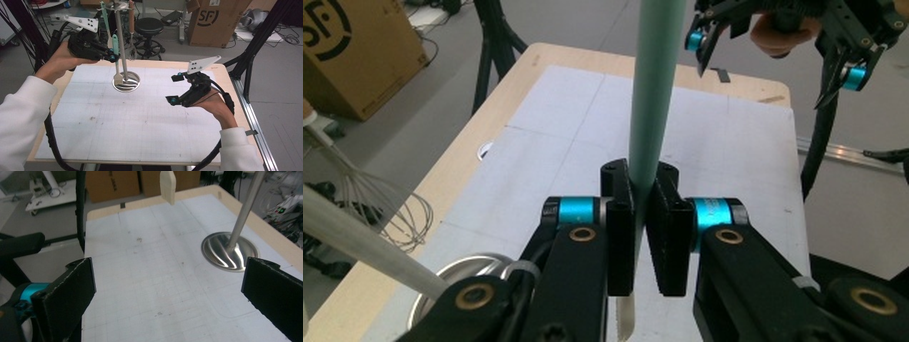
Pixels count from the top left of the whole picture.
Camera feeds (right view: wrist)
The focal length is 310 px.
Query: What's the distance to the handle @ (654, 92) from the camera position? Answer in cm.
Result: approx. 7.5 cm
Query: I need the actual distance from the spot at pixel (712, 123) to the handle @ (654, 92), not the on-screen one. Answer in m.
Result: approx. 0.522 m
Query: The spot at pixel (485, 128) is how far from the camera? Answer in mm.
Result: approx. 581 mm
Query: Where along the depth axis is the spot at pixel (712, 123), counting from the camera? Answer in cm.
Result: approx. 56.1 cm
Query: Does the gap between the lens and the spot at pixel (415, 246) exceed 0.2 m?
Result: yes
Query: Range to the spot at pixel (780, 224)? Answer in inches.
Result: approx. 17.3 in
